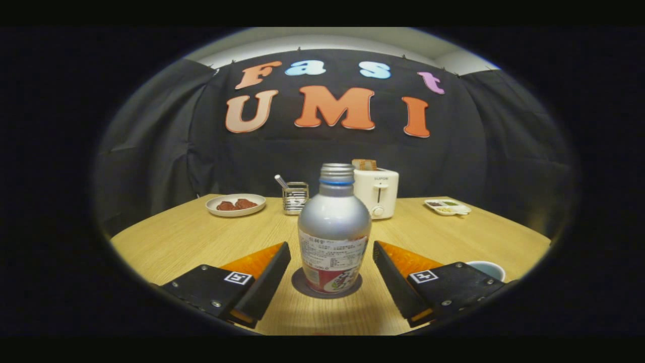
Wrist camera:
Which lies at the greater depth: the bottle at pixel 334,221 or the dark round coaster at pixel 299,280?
The dark round coaster

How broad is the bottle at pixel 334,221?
6.6 centimetres

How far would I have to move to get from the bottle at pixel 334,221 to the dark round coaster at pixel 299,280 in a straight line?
13.6 centimetres

